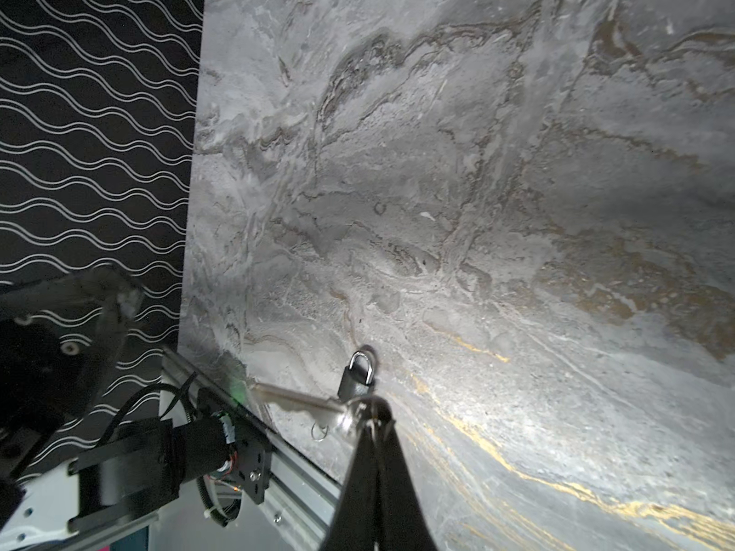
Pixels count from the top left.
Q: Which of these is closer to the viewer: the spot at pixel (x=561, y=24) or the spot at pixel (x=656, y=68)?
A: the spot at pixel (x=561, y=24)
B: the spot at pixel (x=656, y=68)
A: B
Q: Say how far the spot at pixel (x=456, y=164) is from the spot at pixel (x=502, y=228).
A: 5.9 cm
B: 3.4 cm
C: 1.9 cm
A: A
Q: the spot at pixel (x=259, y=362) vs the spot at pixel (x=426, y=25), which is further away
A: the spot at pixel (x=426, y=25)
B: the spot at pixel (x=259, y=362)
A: B
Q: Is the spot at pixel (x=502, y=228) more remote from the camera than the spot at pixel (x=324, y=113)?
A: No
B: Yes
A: A
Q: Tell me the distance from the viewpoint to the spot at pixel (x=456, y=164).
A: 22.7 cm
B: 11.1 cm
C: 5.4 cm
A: A
